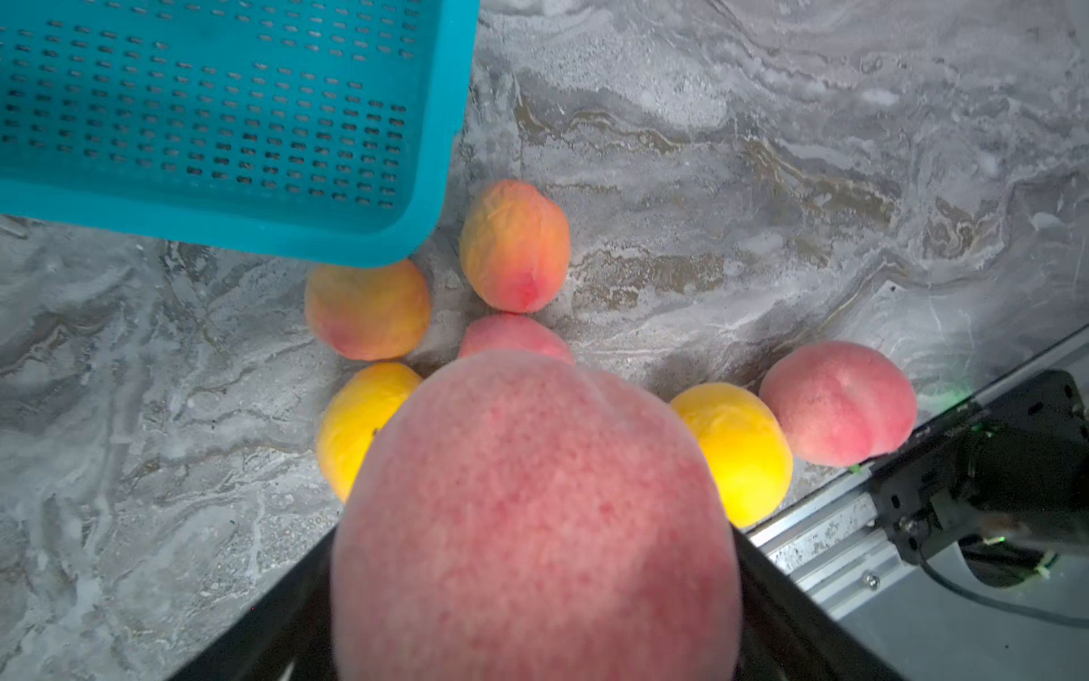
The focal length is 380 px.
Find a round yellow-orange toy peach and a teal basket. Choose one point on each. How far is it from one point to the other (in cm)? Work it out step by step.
Round yellow-orange toy peach: pixel (516, 232), depth ≈ 20.4 cm
Teal basket: pixel (258, 126), depth ≈ 25.1 cm
Gap in the image plane ≈ 18.8 cm
Depth gap = 25.1 − 20.4 = 4.7 cm
Distance = √(gap in the image plane² + depth gap²) = √(18.8² + 4.7²) = 19.4 cm
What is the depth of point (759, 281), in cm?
29.5
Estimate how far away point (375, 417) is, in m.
0.197
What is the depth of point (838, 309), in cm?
30.2
